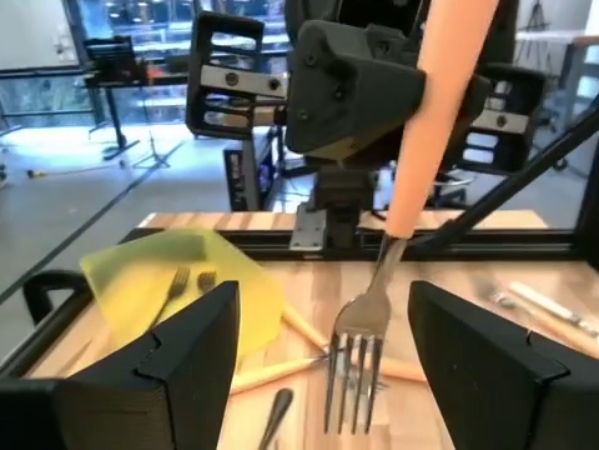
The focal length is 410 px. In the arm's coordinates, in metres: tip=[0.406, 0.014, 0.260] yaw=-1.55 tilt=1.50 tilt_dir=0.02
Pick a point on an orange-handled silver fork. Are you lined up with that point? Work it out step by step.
Orange-handled silver fork: pixel (459, 18)
Going straight down, the gripper lands: below the picture
Gap right in the picture ≈ 0.046 m
Gap up in the picture ≈ 0.044 m
Picture right, in the arm's axes = (cos(yaw), sin(yaw)) = (cos(-1.55), sin(-1.55)) = (0.021, -1.000)
Picture up, in the arm's axes = (-sin(yaw), cos(yaw)) = (1.000, 0.021)
Move = gap right × picture right + gap up × picture up = 0.046 × (0.021, -1.000) + 0.044 × (1.000, 0.021) = (0.045, -0.045) m
Target = tip + move = (0.406, 0.014) + (0.045, -0.045) = (0.451, -0.031) m
Distance to move = √(0.045² + (-0.045)²) = 0.064 m
Lined up (within 0.02 m)? 0.064 ≥ 0.02, so no
